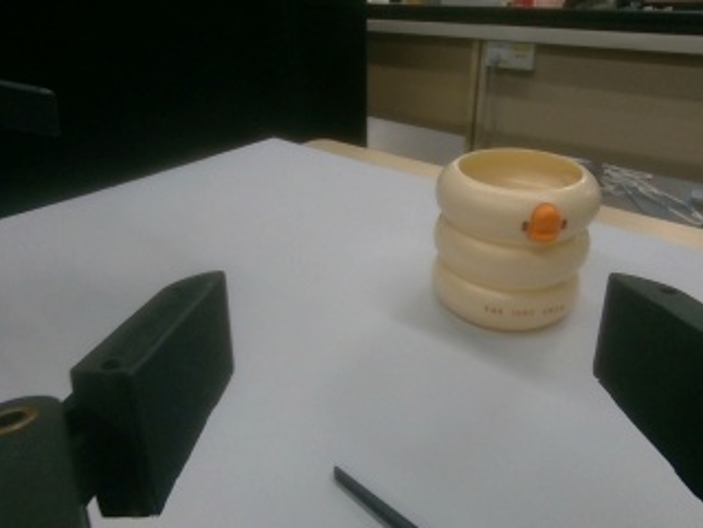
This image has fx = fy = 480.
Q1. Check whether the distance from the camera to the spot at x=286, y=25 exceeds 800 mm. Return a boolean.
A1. True

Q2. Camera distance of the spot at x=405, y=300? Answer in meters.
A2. 0.356

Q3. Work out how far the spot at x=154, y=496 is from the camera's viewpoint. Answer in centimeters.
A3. 6.8

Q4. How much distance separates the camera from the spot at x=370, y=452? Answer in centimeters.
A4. 24.4

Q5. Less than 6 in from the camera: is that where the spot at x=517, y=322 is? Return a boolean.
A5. False

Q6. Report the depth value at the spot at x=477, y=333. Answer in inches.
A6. 12.6

